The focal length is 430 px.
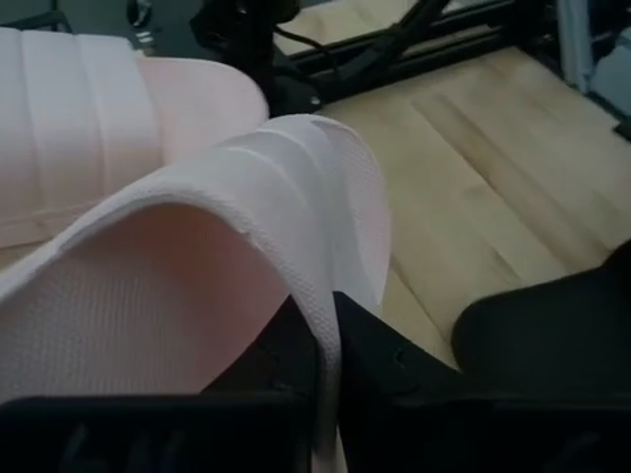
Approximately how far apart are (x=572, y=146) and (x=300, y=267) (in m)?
0.484

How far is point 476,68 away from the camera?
0.536 metres

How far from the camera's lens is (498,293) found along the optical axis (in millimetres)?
337

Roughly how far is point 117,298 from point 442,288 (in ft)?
0.928

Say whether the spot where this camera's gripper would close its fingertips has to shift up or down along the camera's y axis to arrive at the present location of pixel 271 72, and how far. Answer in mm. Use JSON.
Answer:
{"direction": "up", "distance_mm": 181}

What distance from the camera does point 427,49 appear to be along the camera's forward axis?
526 millimetres

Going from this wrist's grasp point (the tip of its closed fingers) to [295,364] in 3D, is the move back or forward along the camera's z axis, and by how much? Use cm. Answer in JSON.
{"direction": "back", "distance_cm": 4.3}

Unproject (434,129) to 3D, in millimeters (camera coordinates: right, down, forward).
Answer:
(125, -114, 466)

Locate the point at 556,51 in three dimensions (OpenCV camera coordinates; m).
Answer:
(0.291, -0.224, 0.539)

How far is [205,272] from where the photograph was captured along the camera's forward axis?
0.131 meters

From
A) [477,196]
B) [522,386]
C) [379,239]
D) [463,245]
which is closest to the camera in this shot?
[379,239]

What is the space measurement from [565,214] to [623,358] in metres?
0.150

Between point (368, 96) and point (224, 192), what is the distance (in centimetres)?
43.8

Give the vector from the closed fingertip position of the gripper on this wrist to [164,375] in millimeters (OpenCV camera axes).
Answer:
(-49, 24, 22)

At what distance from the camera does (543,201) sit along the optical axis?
41.9cm

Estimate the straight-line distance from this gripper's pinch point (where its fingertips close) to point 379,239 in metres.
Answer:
0.064

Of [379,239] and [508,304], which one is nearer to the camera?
[379,239]

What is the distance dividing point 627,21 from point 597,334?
558mm

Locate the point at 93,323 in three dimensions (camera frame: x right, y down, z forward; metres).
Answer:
(-0.066, 0.026, 0.121)

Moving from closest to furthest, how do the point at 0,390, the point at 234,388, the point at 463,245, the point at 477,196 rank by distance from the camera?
1. the point at 234,388
2. the point at 0,390
3. the point at 463,245
4. the point at 477,196

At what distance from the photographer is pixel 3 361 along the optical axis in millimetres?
109

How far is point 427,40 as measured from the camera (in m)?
0.541

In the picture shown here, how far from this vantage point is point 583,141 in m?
0.474

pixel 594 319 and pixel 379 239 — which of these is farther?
pixel 594 319

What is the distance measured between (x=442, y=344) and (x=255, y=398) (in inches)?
12.39

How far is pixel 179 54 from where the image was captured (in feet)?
1.515

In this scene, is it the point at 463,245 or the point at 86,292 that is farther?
the point at 463,245
